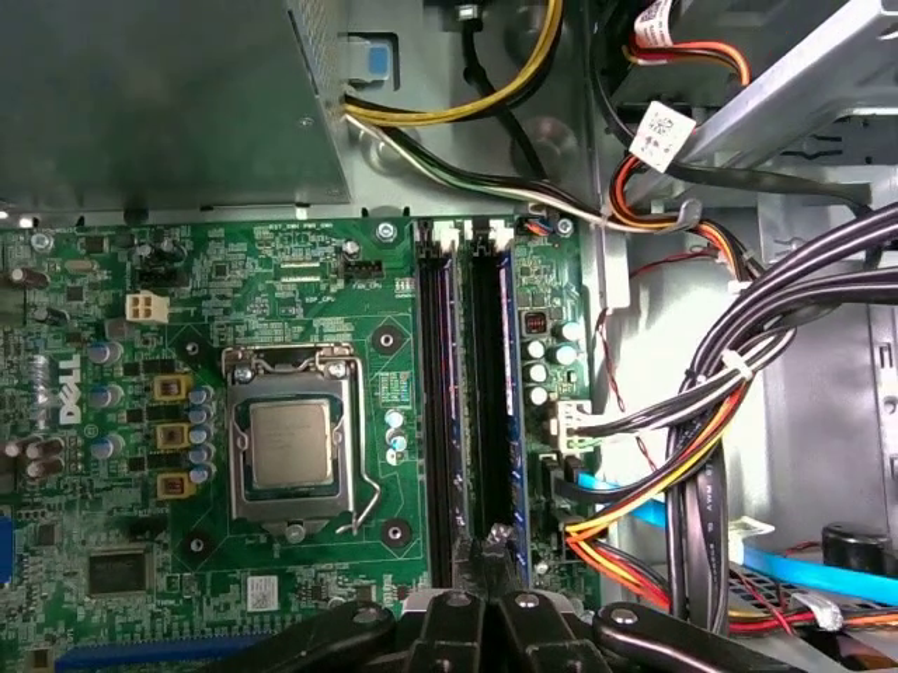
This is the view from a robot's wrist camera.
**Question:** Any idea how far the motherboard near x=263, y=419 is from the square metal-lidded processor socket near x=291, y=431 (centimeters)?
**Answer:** 1.1cm

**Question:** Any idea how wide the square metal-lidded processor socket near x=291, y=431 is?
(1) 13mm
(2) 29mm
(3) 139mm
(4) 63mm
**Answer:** (2) 29mm

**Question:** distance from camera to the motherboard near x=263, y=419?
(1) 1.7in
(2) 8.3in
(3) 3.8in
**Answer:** (2) 8.3in

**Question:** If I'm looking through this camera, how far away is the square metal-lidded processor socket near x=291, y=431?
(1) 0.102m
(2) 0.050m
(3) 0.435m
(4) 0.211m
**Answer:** (4) 0.211m

